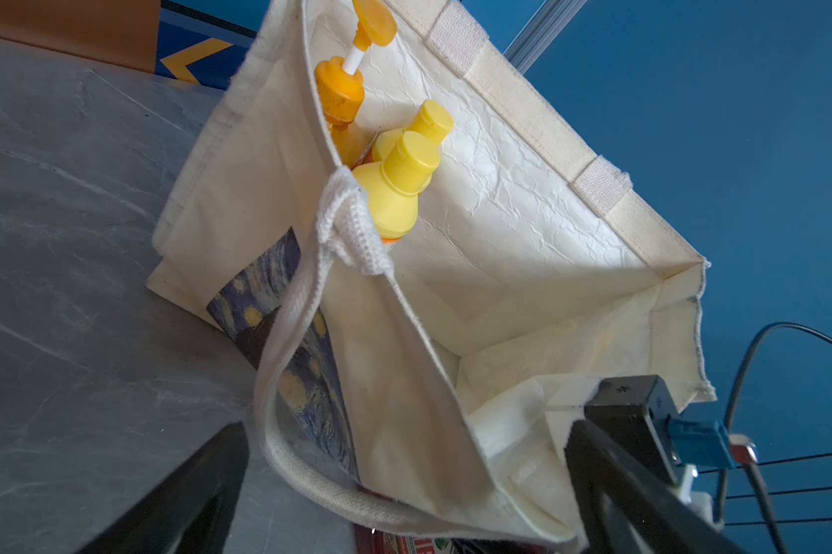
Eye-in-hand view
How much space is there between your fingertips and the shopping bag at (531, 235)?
24.7 cm.
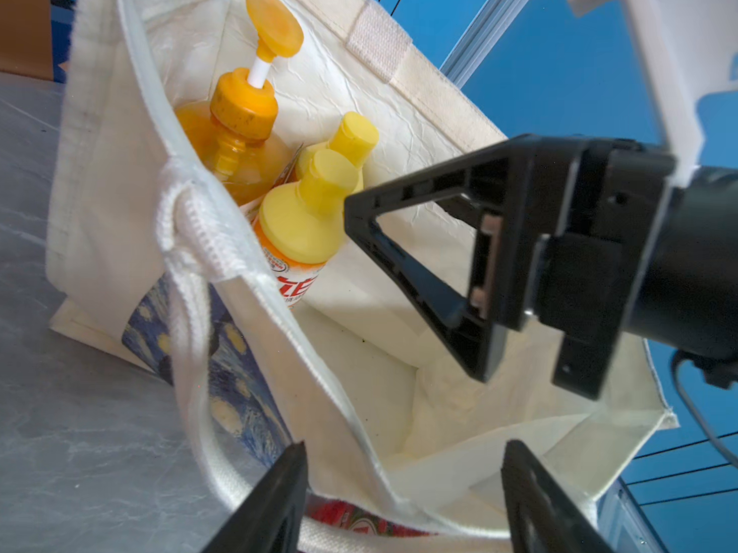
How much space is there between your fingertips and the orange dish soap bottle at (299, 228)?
14.7 cm.
